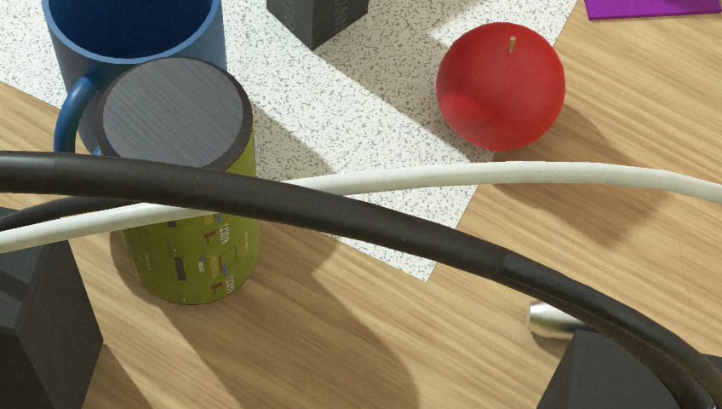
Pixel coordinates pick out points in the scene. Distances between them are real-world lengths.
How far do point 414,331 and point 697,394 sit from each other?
19.1cm

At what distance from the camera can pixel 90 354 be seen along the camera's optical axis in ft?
1.806

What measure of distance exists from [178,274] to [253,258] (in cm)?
4.5

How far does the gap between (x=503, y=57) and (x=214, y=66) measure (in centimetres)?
15.7

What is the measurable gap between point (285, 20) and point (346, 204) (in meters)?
0.410

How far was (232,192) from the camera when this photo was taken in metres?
0.256

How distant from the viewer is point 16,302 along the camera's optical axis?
443 millimetres

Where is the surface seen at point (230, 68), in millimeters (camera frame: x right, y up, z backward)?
(-72, 75, -655)

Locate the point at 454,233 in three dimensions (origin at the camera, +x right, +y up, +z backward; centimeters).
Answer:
(2.3, -0.7, -28.9)

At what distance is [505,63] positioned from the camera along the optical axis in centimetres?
58.9

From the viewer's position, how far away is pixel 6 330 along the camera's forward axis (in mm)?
439

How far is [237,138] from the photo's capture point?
1.604 feet

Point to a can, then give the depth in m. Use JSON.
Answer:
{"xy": [190, 133], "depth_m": 0.488}

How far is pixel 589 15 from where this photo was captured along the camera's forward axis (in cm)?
68.2

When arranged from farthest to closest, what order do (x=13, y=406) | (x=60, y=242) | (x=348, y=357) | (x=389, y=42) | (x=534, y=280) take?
1. (x=389, y=42)
2. (x=348, y=357)
3. (x=13, y=406)
4. (x=60, y=242)
5. (x=534, y=280)

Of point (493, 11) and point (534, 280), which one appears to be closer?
point (534, 280)

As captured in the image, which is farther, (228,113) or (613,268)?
(613,268)

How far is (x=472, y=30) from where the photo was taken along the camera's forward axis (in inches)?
24.02
